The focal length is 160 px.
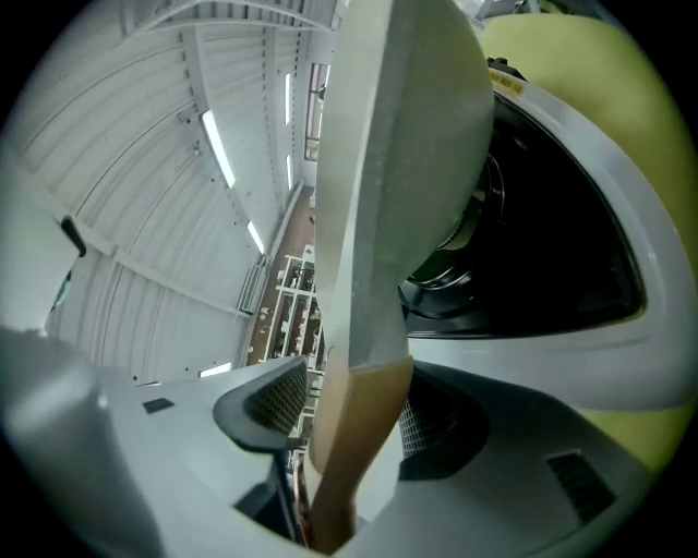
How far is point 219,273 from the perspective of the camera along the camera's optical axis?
8.560 ft

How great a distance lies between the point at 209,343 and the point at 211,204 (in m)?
2.650

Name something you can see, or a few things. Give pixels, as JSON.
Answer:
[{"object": "distant shelving", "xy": [290, 294]}, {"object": "wooden handle", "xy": [360, 425]}, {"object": "burner", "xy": [454, 292]}]

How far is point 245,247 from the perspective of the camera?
3.296 metres

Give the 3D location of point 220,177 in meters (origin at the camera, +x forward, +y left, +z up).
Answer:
(1.877, 1.917, 1.520)

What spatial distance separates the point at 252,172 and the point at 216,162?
96.0 cm

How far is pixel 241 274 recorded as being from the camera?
3391 millimetres

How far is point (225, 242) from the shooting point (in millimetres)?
2550

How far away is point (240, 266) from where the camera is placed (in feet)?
10.758

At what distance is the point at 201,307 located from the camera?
2.252 meters

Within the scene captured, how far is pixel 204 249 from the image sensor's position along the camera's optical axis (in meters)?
2.072

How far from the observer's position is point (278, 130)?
264.0cm

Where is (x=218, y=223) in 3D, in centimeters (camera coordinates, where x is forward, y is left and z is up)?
(223.1, 213.6, 89.1)
